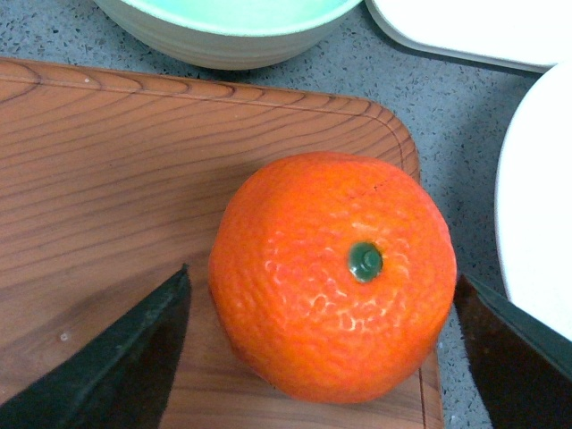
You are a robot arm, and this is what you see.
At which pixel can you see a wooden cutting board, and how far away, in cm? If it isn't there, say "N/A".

column 99, row 197, 13.7 centimetres

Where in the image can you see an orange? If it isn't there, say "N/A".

column 332, row 273

